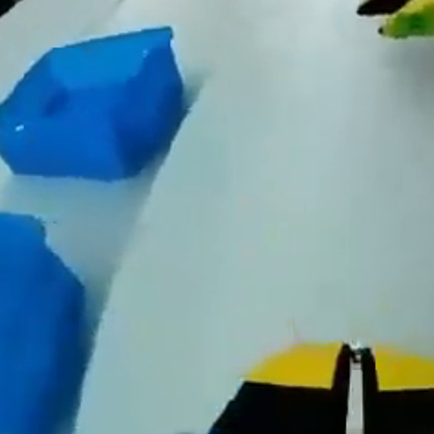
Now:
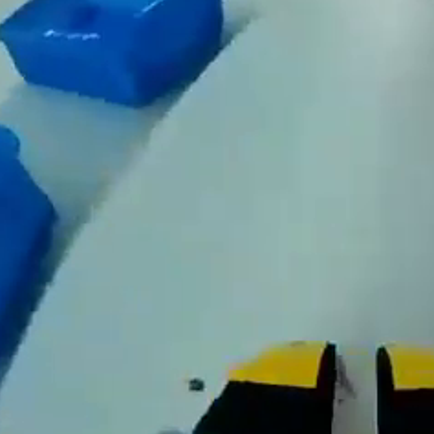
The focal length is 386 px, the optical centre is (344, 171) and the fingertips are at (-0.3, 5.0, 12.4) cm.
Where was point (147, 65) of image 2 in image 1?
[127, 137]
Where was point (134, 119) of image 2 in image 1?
[127, 189]
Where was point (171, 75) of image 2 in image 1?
[150, 143]
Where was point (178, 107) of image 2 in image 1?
[164, 170]
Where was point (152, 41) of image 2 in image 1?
[127, 114]
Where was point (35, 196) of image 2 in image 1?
[61, 271]
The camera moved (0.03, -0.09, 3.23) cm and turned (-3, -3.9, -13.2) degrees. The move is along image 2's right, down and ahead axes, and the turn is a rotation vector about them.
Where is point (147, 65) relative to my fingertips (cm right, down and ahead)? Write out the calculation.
Match in image 1: (127, 137)
Lens distortion: large, but it mostly cancels out here
Corrected for the turn = (127, 137) rotated by (3, 3.9, 13.2) degrees = (174, 74)
Parallax in x = 174 − 147 = 27 px
Pixels from centre = 174 − 344 = -170 px
Depth = (focal length × move right − pixels from centre × move ahead) ÷ parallax = (386 × 0.03 − (-170) × 3.23) ÷ 27 = (11.58 − (-549.1)) ÷ 27 = 560.68 ÷ 27 = 20.8 cm
Right of the camera ≈ -12.1 cm
Down from the camera ≈ -6.5 cm
From the fingertips = (right, down, depth) − fingertips = (-12.1, -6.5, 20.8) − (-0.3, 5.0, 12.4) = (-11.8, -11.5, 8.4) cm
Is that point where the fingertips would close? no
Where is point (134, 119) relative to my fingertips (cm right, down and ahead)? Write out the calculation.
Match in image 1: (127, 189)
Lens distortion: too large to triangulate
Estimated depth ≈ 20.6 cm
Right of the camera ≈ -12.6 cm
Down from the camera ≈ -3.1 cm
From the fingertips = (right, down, depth) − fingertips = (-12.6, -3.1, 20.6) − (-0.3, 5.0, 12.4) = (-12.3, -8.1, 8.2) cm
Is that point where the fingertips would close? no
